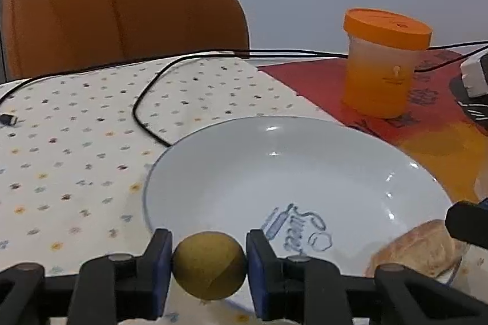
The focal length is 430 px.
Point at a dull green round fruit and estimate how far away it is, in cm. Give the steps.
Location: (208, 261)
Edges: (209, 231), (209, 300)
Size in pixels = 300 - 231 = 69 px
Actual size ~ 2.2 cm
Distance from the camera = focal length * actual size / size in pixels = 430 * 2.2 / 69 = 13.7 cm
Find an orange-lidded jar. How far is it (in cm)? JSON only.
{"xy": [388, 42], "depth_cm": 40.9}
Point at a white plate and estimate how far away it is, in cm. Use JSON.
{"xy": [331, 191], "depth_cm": 32.0}
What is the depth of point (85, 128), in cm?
39.5
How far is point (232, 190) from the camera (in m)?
0.31
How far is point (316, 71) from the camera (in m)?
0.57
